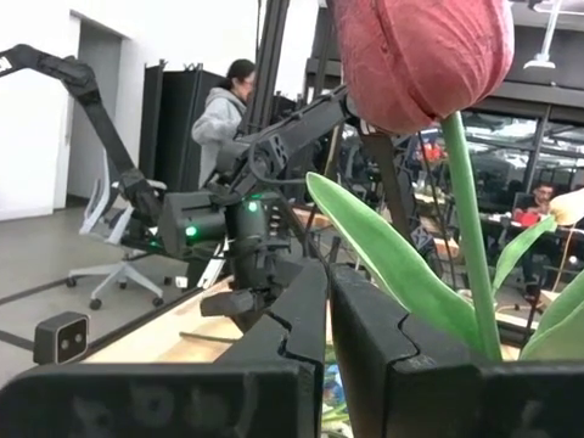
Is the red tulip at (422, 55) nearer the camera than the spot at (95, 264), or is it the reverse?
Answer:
The red tulip at (422, 55)
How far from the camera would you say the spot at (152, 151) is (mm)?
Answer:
3710 mm
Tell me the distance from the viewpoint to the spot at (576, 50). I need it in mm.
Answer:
3814 mm
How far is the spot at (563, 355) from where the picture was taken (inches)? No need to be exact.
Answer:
3 in
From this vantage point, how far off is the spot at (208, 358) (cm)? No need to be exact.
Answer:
50 cm
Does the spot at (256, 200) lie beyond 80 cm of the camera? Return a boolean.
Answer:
False
